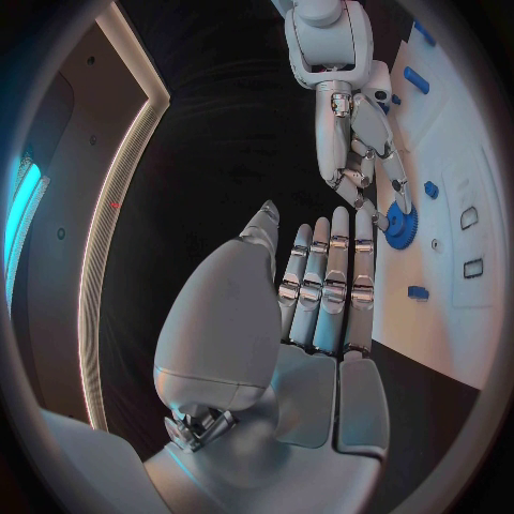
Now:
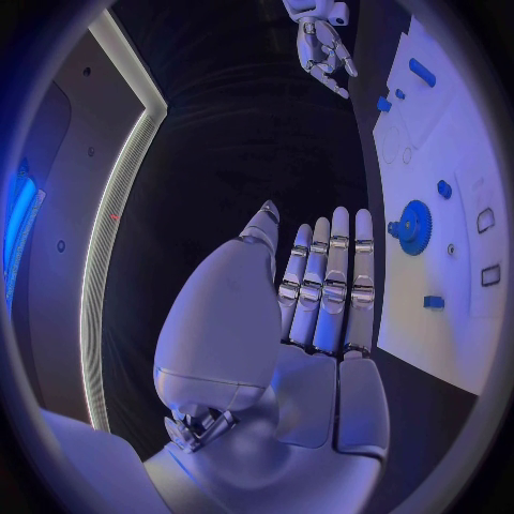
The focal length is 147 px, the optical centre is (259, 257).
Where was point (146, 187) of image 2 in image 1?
[147, 177]
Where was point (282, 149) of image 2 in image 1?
[283, 145]
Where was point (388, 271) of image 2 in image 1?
[378, 265]
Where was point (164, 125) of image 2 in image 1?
[166, 116]
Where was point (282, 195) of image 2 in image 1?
[281, 190]
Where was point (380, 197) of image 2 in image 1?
[374, 196]
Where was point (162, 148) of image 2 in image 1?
[164, 139]
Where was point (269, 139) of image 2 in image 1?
[270, 135]
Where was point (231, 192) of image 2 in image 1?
[232, 185]
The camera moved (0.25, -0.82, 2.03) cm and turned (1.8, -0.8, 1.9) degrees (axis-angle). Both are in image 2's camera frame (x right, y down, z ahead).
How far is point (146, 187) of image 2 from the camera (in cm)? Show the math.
Match in image 1: (147, 177)
Lens distortion: too large to triangulate
Depth ~ 92.0 cm
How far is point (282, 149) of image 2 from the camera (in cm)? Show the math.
Match in image 1: (283, 145)
Lens distortion: too large to triangulate
Depth ~ 73.1 cm
